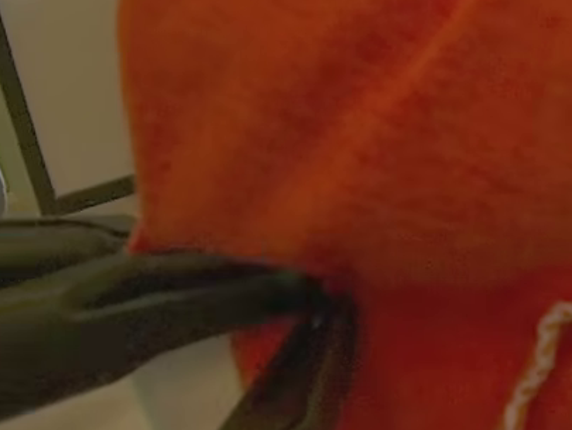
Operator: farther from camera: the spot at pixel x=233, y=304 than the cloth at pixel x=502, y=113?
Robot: Yes.
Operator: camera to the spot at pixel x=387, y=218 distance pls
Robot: Depth: 8.1 cm.
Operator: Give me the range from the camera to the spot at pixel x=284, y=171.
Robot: I'd say 9.1 cm.
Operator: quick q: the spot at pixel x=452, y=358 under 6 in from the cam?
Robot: Yes.
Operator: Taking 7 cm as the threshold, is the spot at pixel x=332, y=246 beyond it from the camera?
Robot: Yes.
